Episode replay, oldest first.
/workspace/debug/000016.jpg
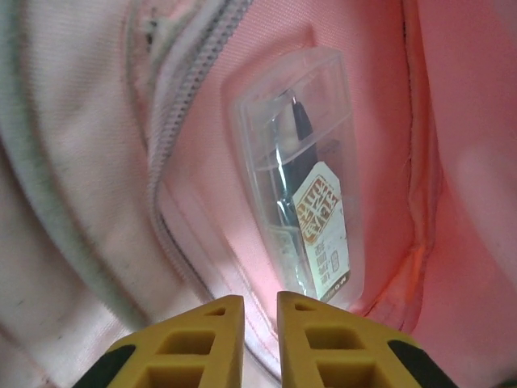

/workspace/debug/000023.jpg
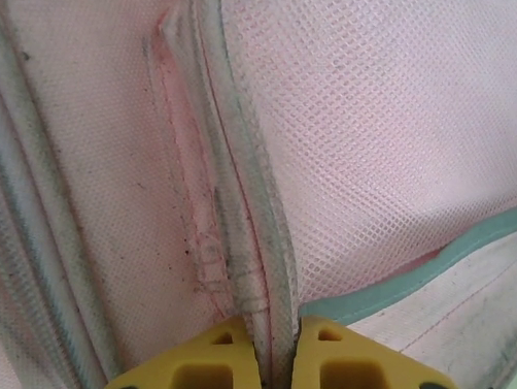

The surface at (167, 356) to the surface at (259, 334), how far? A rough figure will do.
Approximately 2 cm.
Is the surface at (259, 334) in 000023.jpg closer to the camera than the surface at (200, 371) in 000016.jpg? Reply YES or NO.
NO.
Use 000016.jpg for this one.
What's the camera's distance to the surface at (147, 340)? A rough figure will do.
Approximately 7 cm.
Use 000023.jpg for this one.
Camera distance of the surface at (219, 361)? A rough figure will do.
Approximately 7 cm.
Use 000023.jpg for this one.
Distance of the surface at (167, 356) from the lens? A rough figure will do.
Approximately 7 cm.
